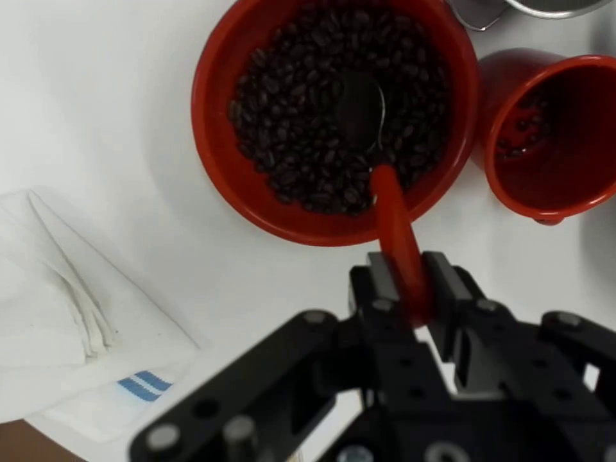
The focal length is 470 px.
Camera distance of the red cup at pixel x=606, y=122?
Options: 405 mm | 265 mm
265 mm
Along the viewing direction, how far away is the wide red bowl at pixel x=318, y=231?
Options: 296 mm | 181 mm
296 mm
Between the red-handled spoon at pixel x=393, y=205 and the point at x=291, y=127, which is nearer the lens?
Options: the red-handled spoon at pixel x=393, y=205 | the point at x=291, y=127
the red-handled spoon at pixel x=393, y=205
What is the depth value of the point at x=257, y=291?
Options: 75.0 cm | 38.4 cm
38.4 cm
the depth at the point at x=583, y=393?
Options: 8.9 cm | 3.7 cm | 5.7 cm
8.9 cm
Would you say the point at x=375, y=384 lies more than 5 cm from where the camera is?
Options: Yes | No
Yes
